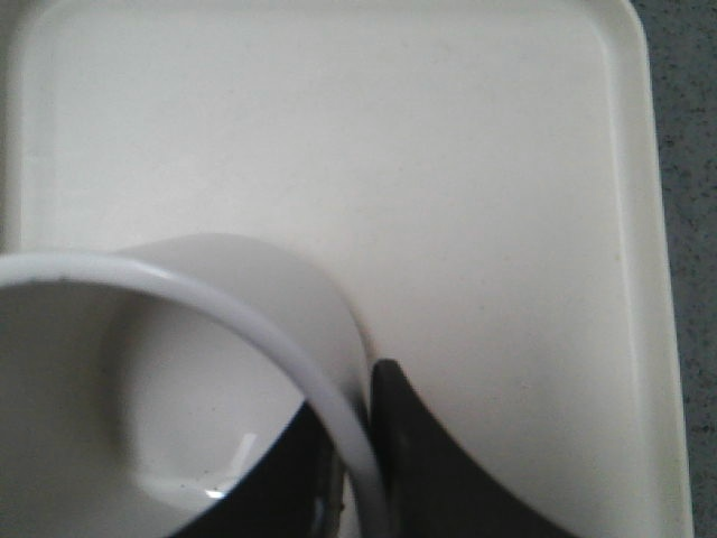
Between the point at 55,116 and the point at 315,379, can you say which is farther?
the point at 55,116

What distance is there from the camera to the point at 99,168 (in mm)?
182

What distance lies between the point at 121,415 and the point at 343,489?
9.3 centimetres

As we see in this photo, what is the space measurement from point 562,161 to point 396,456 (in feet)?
0.484

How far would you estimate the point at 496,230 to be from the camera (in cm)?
19.4

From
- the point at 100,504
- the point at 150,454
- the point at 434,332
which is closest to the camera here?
the point at 100,504

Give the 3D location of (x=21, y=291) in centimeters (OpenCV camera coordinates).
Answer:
(-6.2, 0.7, 10.4)

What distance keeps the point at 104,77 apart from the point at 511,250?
0.150 meters

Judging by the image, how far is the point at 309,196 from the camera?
189 mm

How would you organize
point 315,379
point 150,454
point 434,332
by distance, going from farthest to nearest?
point 434,332, point 150,454, point 315,379

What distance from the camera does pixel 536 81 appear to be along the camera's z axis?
201 mm

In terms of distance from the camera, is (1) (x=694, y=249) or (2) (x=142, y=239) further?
(1) (x=694, y=249)

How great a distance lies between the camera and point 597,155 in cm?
20.0

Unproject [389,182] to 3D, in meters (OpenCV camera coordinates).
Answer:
(0.012, -0.026, 0.192)

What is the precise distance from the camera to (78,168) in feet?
0.594

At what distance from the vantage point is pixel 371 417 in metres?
0.106

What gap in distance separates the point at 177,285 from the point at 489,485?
5.0 centimetres

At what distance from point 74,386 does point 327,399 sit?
0.325 feet

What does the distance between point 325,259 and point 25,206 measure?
0.320ft

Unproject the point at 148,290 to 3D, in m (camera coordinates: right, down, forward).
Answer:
(-0.029, 0.005, 0.079)

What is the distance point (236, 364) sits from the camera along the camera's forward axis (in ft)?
0.581

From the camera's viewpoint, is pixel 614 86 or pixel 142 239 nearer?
pixel 142 239

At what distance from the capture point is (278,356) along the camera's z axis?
0.081 m
